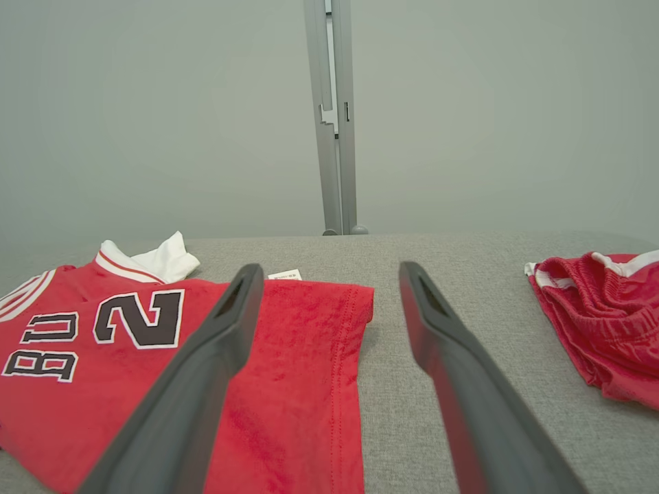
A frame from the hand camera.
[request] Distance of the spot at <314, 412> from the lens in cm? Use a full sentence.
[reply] The distance between the camera and the spot at <314, 412> comes out to 21.3 cm.
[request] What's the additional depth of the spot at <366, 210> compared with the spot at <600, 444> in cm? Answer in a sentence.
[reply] Taking the spot at <600, 444> as the reference, the spot at <366, 210> is farther away by 56.0 cm.
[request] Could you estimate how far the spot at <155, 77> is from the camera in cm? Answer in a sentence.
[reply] From the viewpoint of this photo, the spot at <155, 77> is 65.5 cm away.
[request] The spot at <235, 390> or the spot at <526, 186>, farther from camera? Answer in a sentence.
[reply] When the spot at <235, 390> and the spot at <526, 186> are compared by camera distance, the farther is the spot at <526, 186>.
